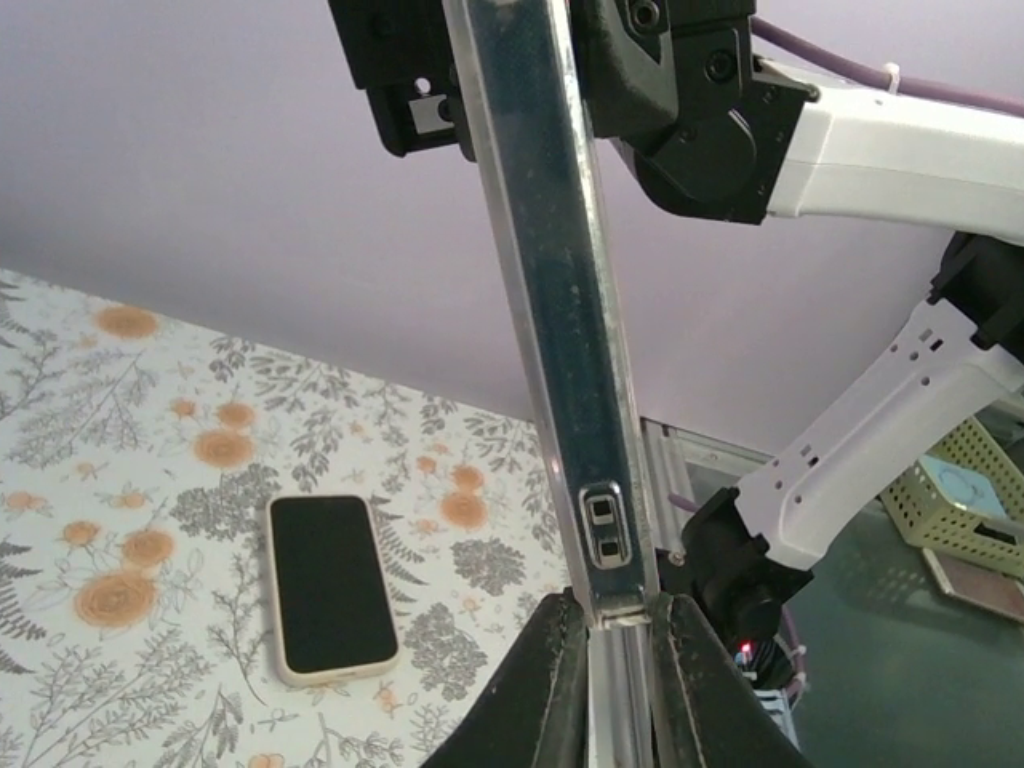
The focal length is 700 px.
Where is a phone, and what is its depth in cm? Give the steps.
Location: (336, 639)
Endpoints: (272, 594), (382, 576)
Apparent size = √((382 - 272)² + (594 - 576)²) = 111 px
Physical size ≈ 7.2 cm
Depth = focal length · physical size / apparent size = 700 · 7.2 / 111 = 45.4 cm
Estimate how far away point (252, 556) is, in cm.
47.9
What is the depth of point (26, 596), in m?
0.399
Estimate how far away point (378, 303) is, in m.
0.713
